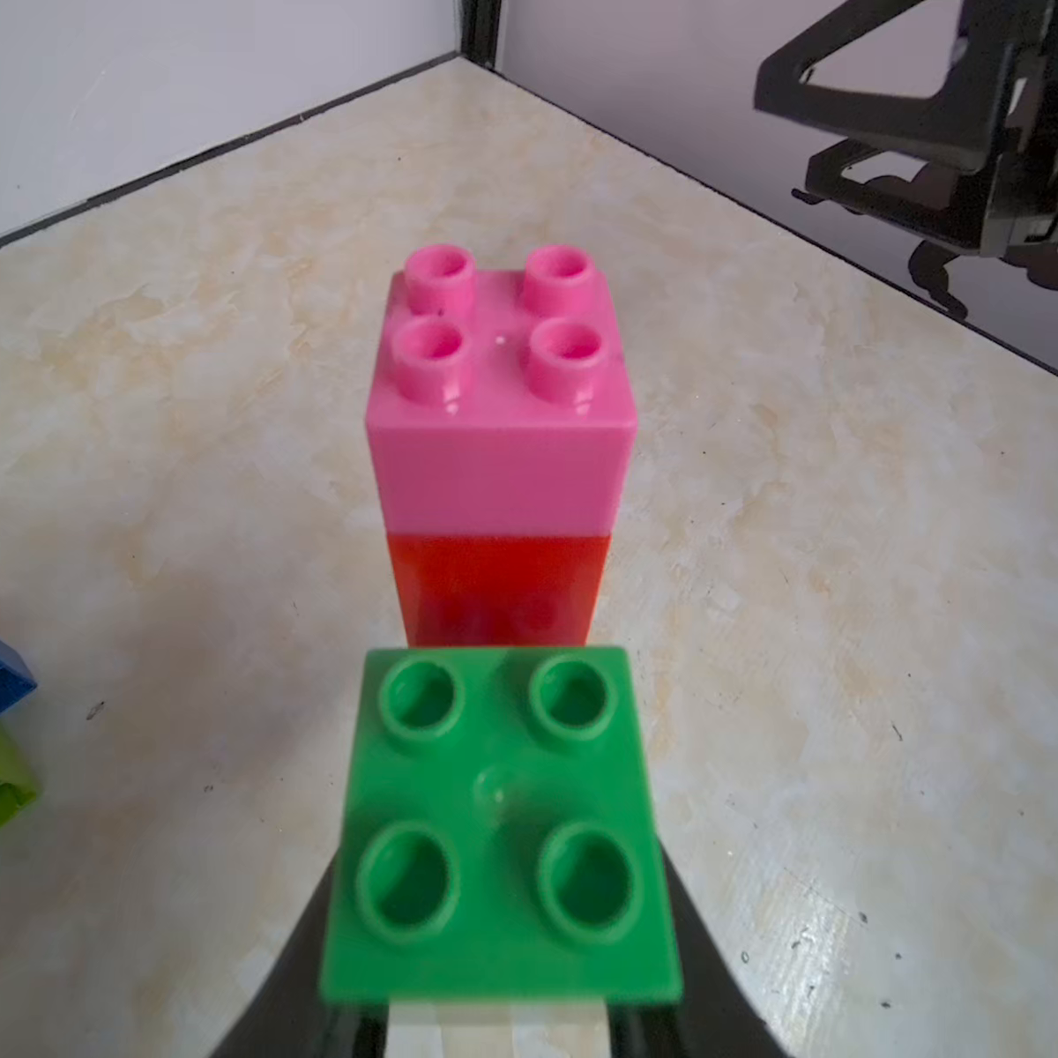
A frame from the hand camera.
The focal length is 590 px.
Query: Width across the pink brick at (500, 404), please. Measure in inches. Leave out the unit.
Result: 1.2
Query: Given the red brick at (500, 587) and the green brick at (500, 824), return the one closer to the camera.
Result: green brick
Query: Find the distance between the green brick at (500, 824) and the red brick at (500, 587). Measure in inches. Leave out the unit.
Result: 1.3
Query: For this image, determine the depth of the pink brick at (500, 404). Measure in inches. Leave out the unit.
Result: 2.7
